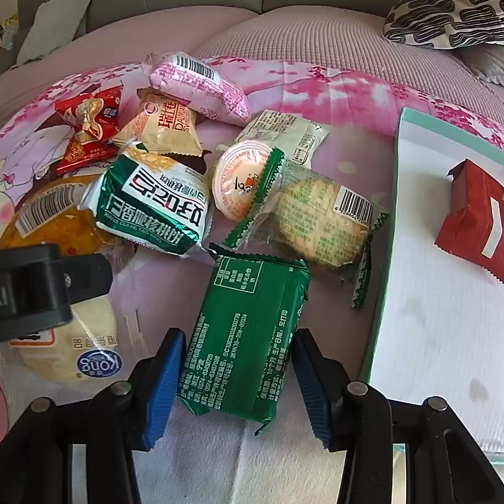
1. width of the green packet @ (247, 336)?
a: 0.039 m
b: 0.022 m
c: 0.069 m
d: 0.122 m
a
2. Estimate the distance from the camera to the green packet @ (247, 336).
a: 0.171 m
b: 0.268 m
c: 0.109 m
c
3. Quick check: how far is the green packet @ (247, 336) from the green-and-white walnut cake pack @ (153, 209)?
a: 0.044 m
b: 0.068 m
b
